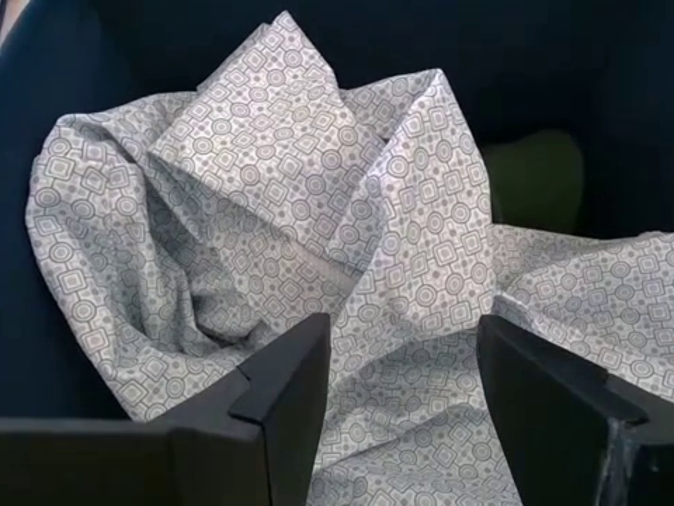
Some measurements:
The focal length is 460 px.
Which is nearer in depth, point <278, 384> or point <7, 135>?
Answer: I'd say point <278, 384>.
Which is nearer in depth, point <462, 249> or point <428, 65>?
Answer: I'd say point <462, 249>.
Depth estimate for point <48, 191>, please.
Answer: I'd say 15.5 centimeters.
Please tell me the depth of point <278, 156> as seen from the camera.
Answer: 17.6 centimeters or so.
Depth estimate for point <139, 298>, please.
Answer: Close to 17.7 centimeters.
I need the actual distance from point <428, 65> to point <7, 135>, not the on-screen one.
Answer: Around 17.4 centimeters.
